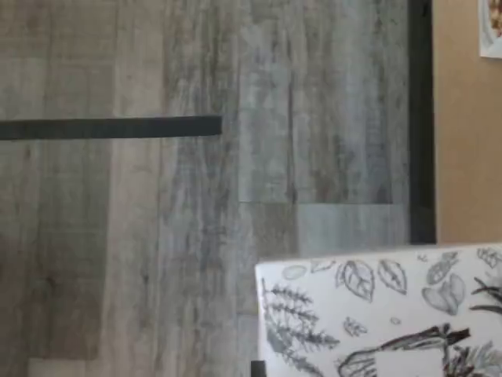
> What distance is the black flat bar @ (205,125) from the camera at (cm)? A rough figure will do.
43 centimetres
